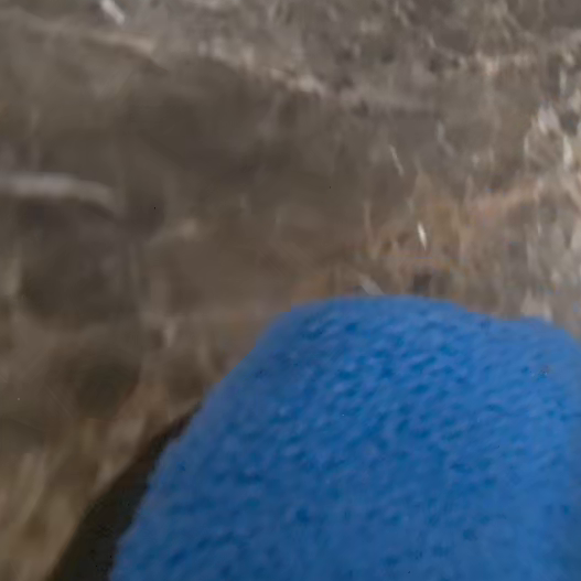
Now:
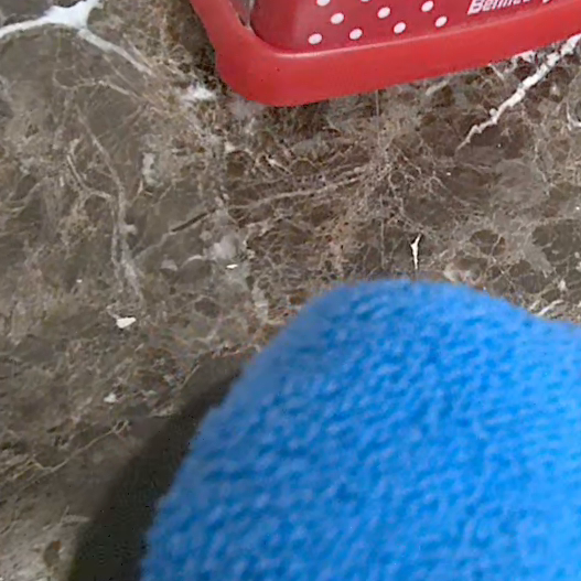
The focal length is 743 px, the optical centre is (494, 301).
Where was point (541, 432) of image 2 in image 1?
moved
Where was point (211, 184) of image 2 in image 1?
out of view
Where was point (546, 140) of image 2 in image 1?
out of view
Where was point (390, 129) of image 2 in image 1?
out of view
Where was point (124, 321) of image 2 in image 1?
out of view
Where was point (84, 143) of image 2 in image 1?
out of view
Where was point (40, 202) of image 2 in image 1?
out of view
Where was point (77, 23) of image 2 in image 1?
out of view
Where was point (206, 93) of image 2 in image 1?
out of view
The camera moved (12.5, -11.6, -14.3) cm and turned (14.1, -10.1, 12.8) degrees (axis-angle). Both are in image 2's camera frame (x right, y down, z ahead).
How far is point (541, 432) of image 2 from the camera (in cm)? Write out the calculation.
Match in image 1: it moved, so can't triangulate
Estimated depth ≈ 6.9 cm
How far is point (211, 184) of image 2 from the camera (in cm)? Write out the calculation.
Match in image 1: out of view, so can't triangulate
Estimated depth ≈ 35.1 cm
